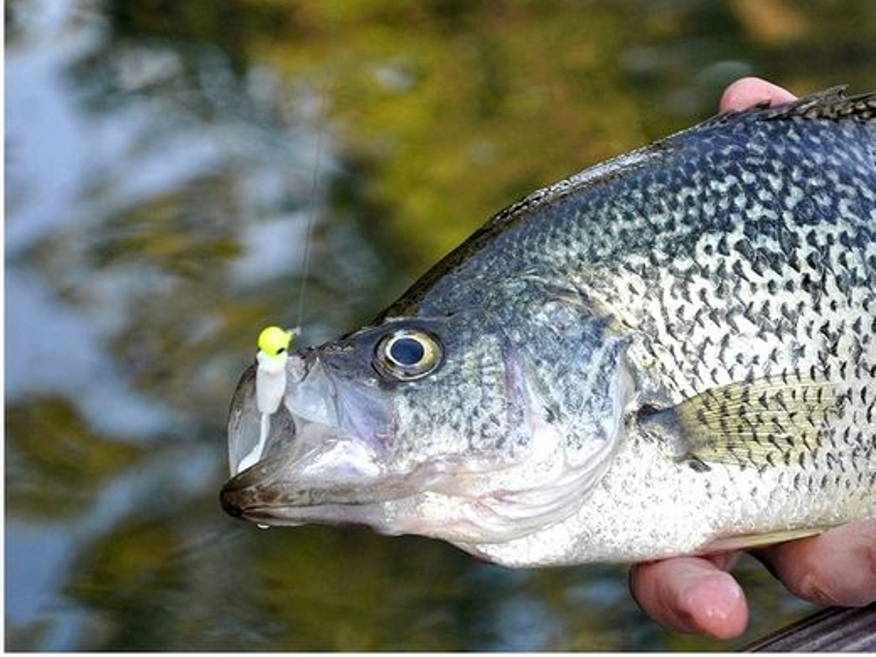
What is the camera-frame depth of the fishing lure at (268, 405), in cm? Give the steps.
Opposite edges: (279, 326), (245, 469)
Physical span across the view ≈ 3.8 cm
Span in the image = √((279 - 245)² + (469 - 326)²) = 147 px
Focal length ≈ 2360 px
Depth = focal length · physical span / span in the image = 2360 · 3.8 / 147 = 61.0 cm
